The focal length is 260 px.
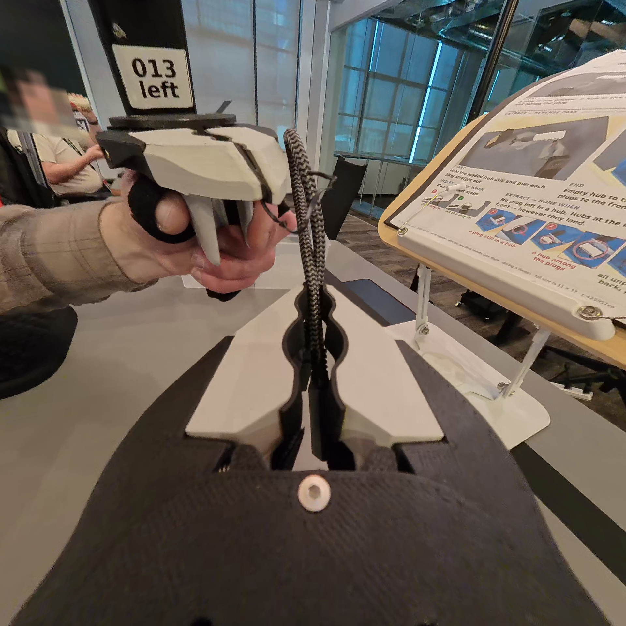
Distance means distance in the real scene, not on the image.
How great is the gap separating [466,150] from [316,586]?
449 millimetres

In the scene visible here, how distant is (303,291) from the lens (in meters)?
0.12

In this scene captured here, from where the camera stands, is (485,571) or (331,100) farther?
(331,100)

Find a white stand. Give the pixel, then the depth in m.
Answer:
(514, 419), 0.318 m

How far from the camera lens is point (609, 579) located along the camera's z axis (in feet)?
0.67

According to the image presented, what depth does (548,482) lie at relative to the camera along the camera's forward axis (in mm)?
262

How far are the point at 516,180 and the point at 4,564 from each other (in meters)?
0.55

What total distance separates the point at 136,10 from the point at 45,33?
3.72 m

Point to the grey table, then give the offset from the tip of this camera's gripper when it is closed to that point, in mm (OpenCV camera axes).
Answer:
(118, 355), offset (-257, 71, 195)

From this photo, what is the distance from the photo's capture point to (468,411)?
70mm

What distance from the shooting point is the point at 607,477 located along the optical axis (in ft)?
0.89

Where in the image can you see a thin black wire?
[318,175]

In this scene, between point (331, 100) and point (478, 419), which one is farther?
point (331, 100)

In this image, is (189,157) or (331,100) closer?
(189,157)

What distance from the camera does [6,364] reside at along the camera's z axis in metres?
0.30

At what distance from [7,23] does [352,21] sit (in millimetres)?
3769

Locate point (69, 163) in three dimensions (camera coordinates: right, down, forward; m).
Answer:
(-1.473, -0.906, 1.592)

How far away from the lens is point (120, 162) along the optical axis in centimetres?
12.3

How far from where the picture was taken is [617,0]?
256.1cm

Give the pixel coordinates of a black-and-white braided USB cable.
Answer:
(300, 189)

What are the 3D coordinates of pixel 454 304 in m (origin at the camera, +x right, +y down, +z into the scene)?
(1.193, -0.073, 2.207)
